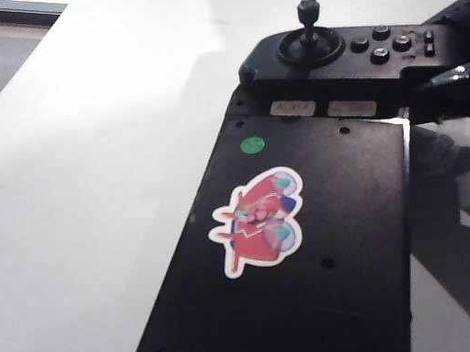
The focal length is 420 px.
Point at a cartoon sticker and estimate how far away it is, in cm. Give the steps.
Pixel: (258, 234)
Edges: (216, 242), (301, 204)
Size in the image = sqrt((301 - 216)^2 + (242 - 204)^2) = 93 px
True size: about 3.5 cm
Depth = focal length * true size / size in the image = 420 * 3.5 / 93 = 15.8 cm
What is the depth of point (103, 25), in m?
0.293
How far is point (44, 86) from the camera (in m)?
0.252
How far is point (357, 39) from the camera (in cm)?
19.5
